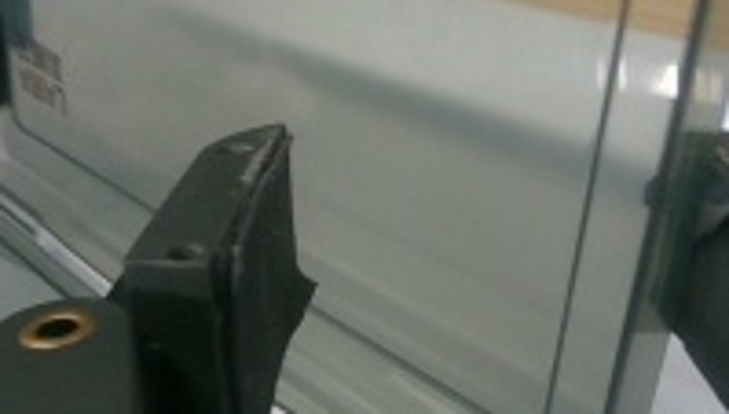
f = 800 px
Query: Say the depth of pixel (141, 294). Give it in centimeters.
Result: 7.1 centimeters.
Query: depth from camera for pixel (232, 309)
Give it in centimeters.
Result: 7.3 centimeters.
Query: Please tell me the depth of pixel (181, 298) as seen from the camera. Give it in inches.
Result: 2.8 inches.
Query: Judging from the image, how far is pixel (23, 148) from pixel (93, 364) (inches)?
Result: 6.0 inches.
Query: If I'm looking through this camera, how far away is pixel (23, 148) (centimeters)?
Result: 20.2 centimeters.
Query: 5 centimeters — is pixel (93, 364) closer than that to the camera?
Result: No.
